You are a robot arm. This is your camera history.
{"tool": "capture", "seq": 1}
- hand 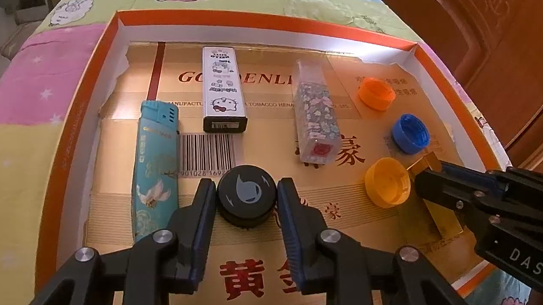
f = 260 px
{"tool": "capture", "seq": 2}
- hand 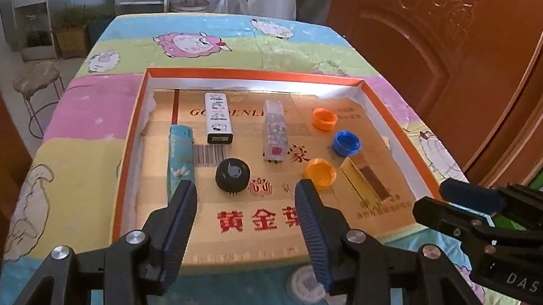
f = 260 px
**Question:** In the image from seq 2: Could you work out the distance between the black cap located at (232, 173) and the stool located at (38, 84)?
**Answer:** Approx. 111.2 cm

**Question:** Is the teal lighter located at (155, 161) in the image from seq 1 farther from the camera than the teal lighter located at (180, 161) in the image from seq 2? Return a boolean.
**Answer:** False

